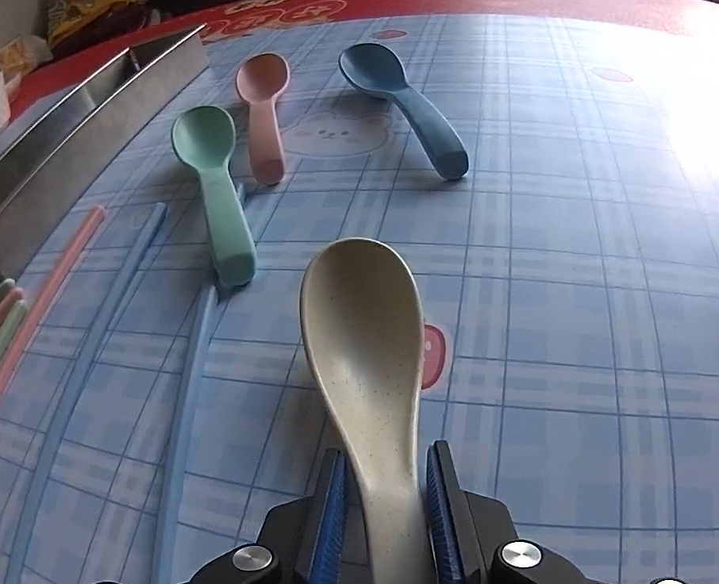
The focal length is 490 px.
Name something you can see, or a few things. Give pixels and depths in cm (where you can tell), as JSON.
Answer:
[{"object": "blue spoon", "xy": [394, 92], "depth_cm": 24.0}, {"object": "green spoon", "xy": [215, 171], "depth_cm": 21.4}, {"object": "pink spoon", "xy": [263, 100]}, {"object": "beige spoon", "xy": [362, 330], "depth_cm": 13.9}]

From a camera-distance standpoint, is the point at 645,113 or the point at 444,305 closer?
the point at 444,305

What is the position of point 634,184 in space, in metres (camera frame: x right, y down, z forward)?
(0.121, -0.051, 0.191)

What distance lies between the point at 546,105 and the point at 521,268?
0.13 metres

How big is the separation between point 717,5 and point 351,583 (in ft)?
2.30

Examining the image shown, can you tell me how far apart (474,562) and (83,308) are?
7.82 inches

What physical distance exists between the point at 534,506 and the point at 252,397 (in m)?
0.09

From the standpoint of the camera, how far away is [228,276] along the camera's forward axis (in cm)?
18.3

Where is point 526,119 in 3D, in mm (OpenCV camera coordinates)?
(86, -93, 238)

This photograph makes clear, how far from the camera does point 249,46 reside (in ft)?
1.36

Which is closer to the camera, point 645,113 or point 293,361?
point 293,361

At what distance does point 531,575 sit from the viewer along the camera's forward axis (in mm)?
64

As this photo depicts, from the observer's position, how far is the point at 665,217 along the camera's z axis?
0.571ft

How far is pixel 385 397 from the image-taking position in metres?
0.13

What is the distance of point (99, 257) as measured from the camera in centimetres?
22.4

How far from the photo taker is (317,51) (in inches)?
14.28

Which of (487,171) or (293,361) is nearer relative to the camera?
(293,361)

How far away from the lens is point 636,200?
0.602 ft
